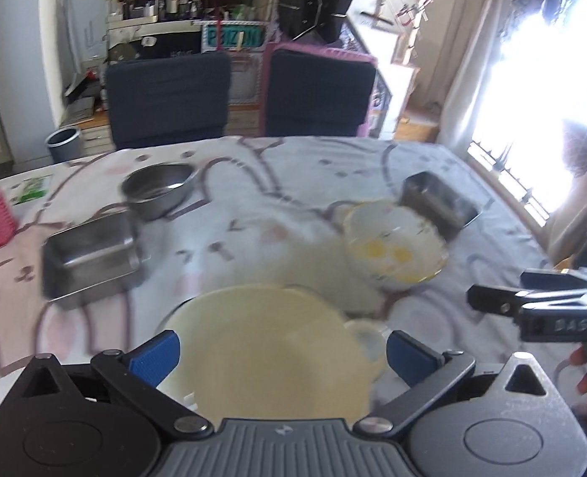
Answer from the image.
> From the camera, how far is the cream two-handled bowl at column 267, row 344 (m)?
0.292 m
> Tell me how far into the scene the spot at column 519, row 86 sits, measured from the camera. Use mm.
2004 mm
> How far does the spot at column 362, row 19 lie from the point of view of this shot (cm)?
170.8 cm
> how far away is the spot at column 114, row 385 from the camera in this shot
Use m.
0.067 m
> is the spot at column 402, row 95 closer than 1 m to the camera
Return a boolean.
false
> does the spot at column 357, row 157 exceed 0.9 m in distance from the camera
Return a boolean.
false
